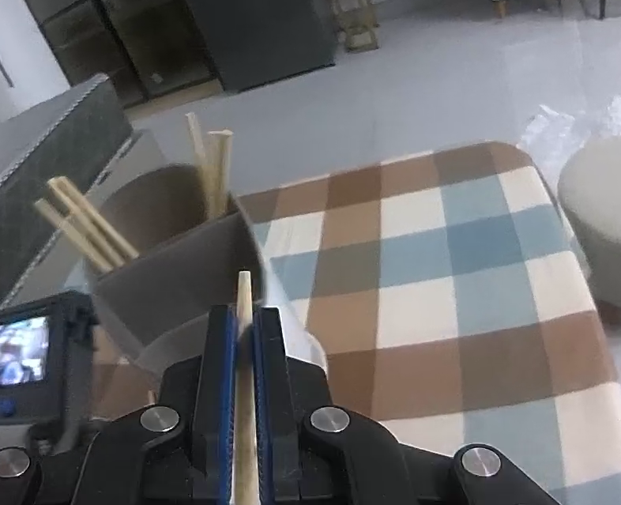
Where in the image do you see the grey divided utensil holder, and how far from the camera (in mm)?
(190,272), 299 mm

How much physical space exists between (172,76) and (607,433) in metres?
2.186

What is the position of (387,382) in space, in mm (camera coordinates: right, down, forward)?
(56, 94, 339)

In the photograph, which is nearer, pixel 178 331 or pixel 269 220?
pixel 178 331

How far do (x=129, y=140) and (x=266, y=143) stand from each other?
46.2cm

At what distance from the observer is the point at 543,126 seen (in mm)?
1052

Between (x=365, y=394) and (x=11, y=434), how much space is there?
0.231 meters

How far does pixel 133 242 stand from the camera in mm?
307

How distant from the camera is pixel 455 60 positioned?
1532mm

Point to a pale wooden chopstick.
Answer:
[242, 446]

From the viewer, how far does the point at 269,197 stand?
0.577m

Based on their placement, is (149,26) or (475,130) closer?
(475,130)

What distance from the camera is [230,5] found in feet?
5.532

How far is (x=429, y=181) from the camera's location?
0.496 metres

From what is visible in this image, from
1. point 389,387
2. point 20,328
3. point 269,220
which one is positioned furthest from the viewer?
point 269,220

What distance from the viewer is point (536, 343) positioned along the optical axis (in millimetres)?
317

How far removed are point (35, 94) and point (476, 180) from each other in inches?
97.33

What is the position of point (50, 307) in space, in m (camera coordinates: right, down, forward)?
(-0.158, 0.037, 0.269)

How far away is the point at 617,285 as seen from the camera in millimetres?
592
